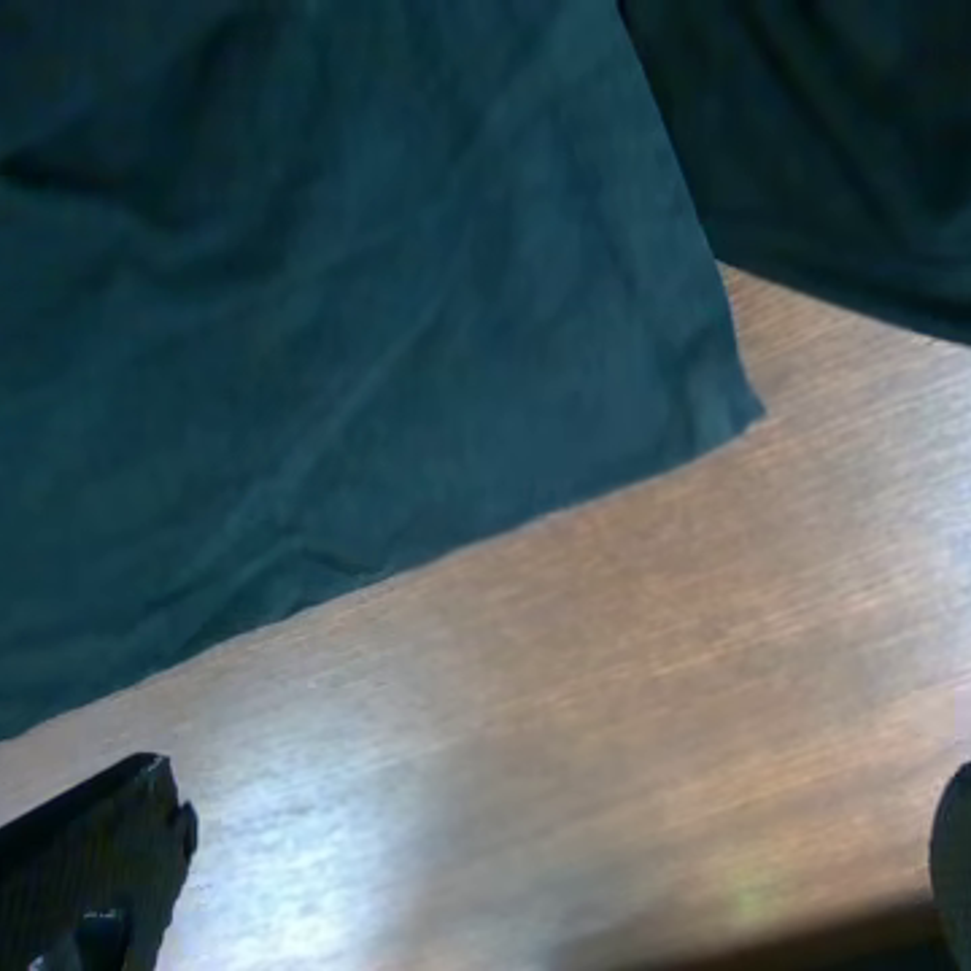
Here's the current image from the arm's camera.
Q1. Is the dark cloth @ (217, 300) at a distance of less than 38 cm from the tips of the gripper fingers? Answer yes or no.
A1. Yes.

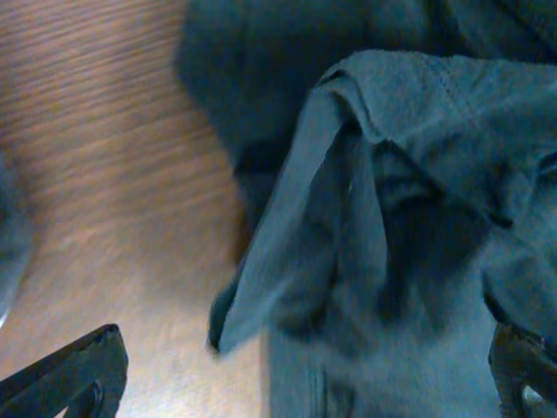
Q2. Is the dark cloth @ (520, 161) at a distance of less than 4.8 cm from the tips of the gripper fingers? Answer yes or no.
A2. No.

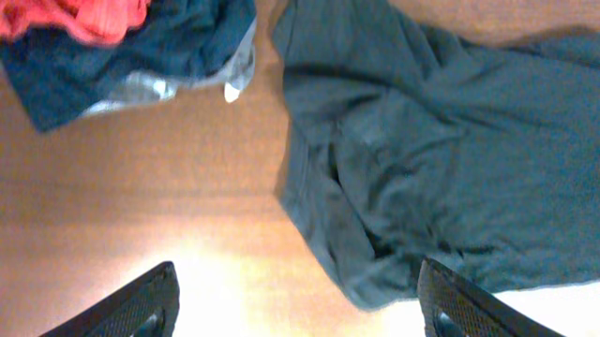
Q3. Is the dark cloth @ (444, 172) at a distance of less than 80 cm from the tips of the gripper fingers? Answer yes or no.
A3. Yes.

